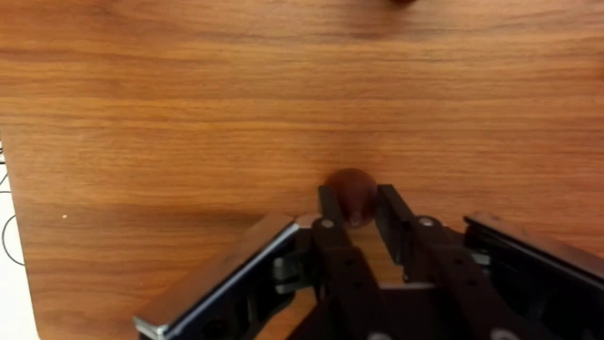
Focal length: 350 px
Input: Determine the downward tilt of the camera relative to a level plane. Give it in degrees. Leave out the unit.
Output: 75
